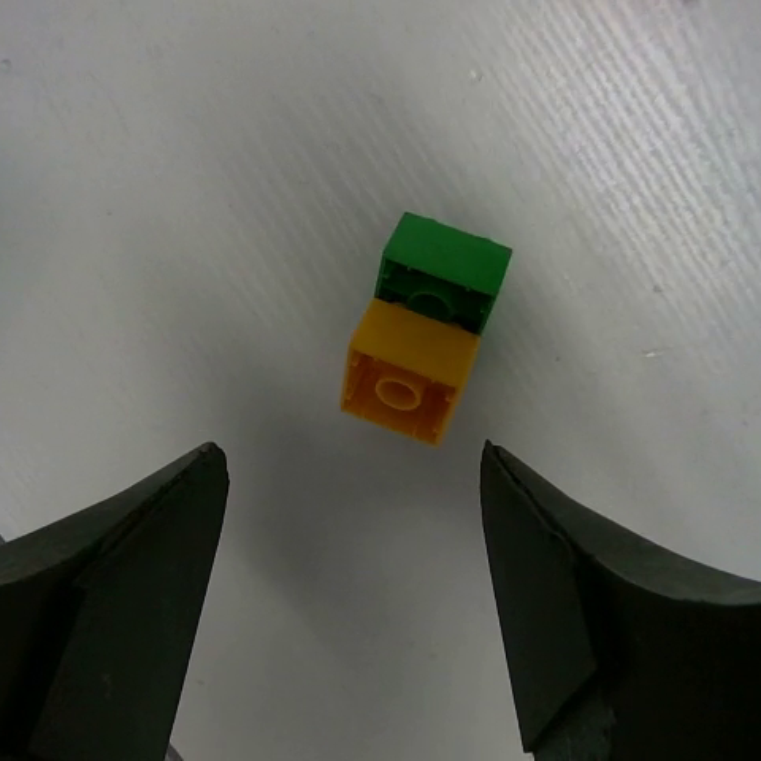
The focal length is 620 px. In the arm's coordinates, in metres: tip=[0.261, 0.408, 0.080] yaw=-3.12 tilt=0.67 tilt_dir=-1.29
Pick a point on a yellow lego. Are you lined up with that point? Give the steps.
Yellow lego: pixel (408, 360)
Spot straight below the gripper: (381, 417)
Error right in the picture ≈ 0.010 m
Error up in the picture ≈ 0.020 m
Picture right, in the arm's axes = (cos(yaw), sin(yaw)) = (cos(-3.12), sin(-3.12)) = (-1.000, -0.022)
Picture up, in the arm's axes = (-sin(yaw), cos(yaw)) = (0.022, -1.000)
Move = error right × picture right + error up × picture up = 0.010 × (-1.000, -0.022) + 0.020 × (0.022, -1.000) = (-0.010, -0.020) m
New position = tip + move = (0.261, 0.408) + (-0.010, -0.020) = (0.251, 0.388) m
Distance to move = √((-0.010)² + (-0.020)²) = 0.022 m
Lined up (within 0.02 m)? 0.022 ≥ 0.02, so no
